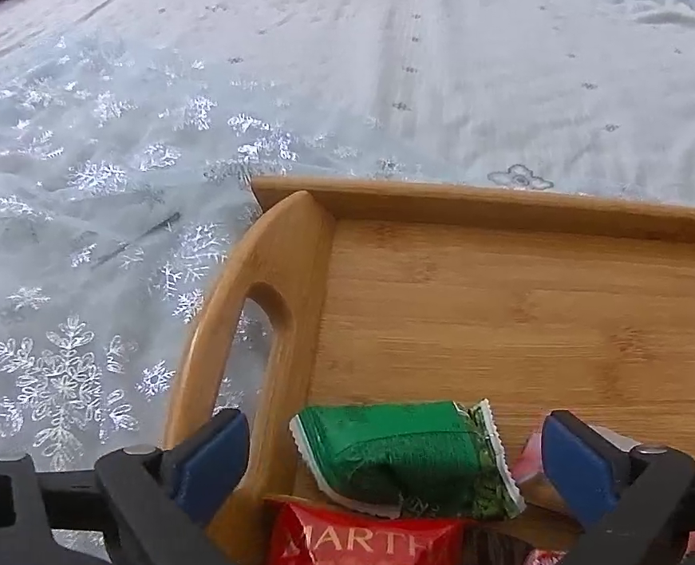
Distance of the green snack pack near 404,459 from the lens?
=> The camera is 16.3 centimeters from the green snack pack near 404,459.
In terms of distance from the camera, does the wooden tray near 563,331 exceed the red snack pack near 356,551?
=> yes
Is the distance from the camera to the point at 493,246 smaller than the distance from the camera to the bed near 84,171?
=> yes
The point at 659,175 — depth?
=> 34.5 centimeters, roughly.
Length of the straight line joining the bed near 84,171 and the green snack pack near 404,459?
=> Looks like 27.3 centimeters.
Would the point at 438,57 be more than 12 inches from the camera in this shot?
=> yes
